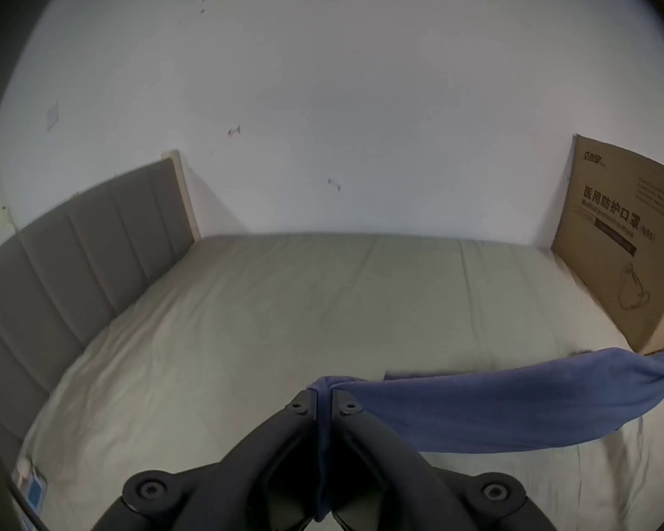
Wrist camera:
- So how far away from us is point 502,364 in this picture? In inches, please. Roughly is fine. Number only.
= 13
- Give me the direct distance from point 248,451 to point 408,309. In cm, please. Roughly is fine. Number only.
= 47
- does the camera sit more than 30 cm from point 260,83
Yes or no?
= Yes
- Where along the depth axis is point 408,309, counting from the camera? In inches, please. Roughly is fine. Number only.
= 19
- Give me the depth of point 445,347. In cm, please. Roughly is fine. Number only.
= 39
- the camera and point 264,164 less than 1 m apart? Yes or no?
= Yes
